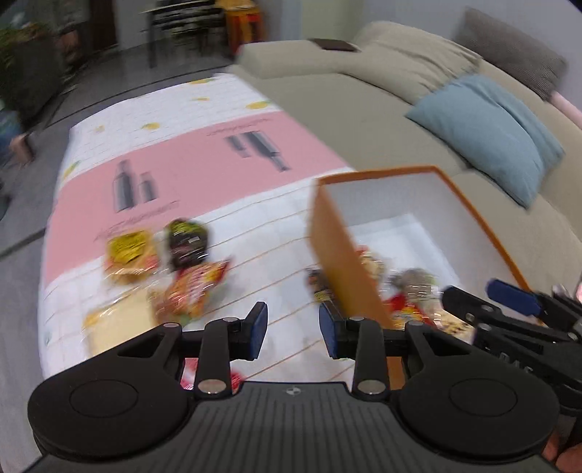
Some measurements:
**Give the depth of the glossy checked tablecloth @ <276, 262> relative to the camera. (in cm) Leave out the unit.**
37.8

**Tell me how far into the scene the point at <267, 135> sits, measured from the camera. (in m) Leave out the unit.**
0.581

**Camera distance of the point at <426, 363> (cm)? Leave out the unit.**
6.6

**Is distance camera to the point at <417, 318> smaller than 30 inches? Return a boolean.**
True

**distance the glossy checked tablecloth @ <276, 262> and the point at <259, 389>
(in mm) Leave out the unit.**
319

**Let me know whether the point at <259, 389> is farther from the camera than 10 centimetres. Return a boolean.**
False

